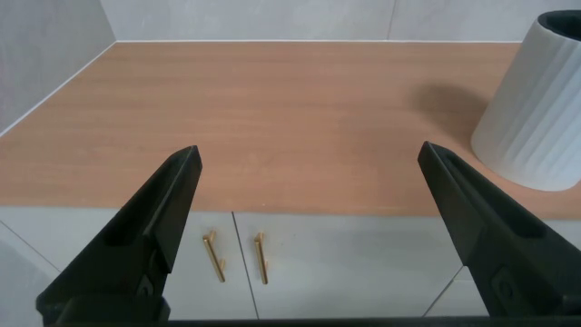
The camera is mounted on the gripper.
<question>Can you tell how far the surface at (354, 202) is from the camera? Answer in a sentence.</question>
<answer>From the lens, the surface at (354, 202) is about 39.6 centimeters away.</answer>
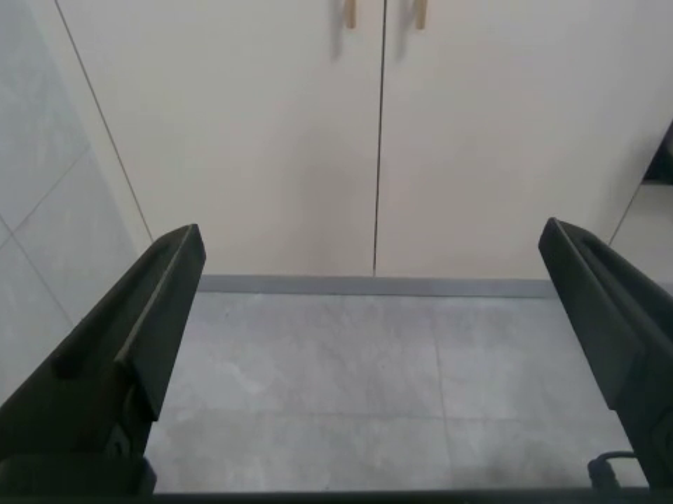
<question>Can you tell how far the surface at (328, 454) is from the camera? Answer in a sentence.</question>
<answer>From the lens, the surface at (328, 454) is about 74.6 centimeters away.</answer>
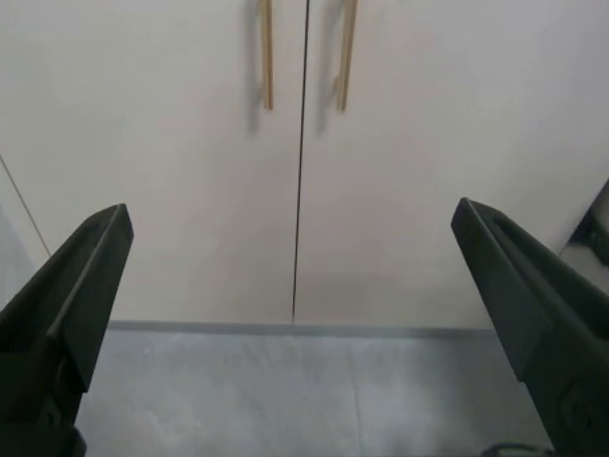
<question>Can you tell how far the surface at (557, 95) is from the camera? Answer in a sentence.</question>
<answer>From the lens, the surface at (557, 95) is about 51.4 centimeters away.</answer>
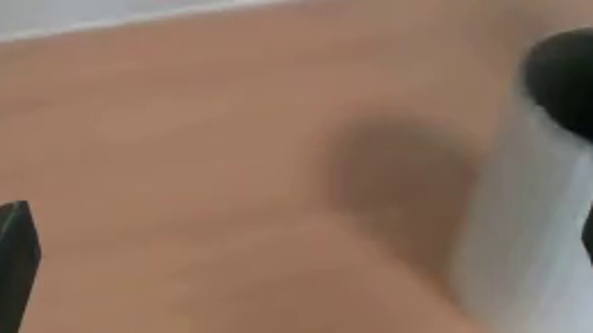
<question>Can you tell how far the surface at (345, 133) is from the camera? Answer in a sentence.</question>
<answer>From the lens, the surface at (345, 133) is about 71.4 centimeters away.</answer>
